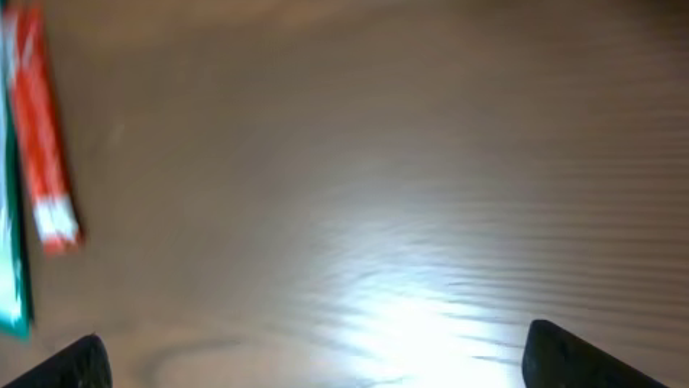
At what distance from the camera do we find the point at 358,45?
0.719 ft

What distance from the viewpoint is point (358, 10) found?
216mm

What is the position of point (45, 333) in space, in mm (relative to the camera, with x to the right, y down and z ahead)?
(-231, 108, 341)

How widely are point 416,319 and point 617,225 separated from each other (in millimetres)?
98

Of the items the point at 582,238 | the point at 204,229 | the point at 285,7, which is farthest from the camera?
the point at 204,229

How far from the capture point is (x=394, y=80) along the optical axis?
218 mm

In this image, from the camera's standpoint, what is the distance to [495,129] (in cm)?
20.8

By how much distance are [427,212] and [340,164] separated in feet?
0.157

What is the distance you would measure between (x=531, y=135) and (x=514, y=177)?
19mm

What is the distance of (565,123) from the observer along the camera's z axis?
7.84 inches

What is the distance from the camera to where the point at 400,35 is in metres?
0.212

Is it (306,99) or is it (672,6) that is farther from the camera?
(306,99)

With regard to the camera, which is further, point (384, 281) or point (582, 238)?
point (384, 281)

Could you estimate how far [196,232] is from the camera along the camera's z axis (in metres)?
0.272

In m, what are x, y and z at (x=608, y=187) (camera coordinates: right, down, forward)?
(0.107, -0.003, 0.199)

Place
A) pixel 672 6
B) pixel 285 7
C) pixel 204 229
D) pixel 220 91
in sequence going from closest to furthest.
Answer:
pixel 672 6 < pixel 285 7 < pixel 220 91 < pixel 204 229

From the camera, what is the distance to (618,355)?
21.1 cm

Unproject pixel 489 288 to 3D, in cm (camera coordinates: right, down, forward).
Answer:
(6.7, 4.4, 22.3)

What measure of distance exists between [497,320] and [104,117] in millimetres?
249

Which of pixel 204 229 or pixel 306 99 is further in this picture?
pixel 204 229

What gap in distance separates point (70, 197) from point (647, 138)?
12.64 inches

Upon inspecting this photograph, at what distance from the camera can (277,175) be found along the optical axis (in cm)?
24.7

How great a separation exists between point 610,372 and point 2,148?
362mm
